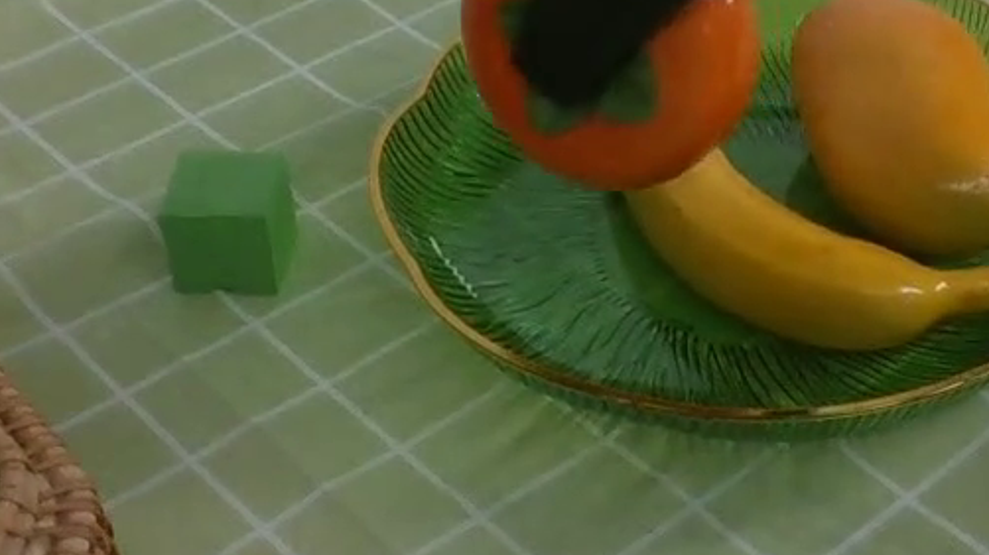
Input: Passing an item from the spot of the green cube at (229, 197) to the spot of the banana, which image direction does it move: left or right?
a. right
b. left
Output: a
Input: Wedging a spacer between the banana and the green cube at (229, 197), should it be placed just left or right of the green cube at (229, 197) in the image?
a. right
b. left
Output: a
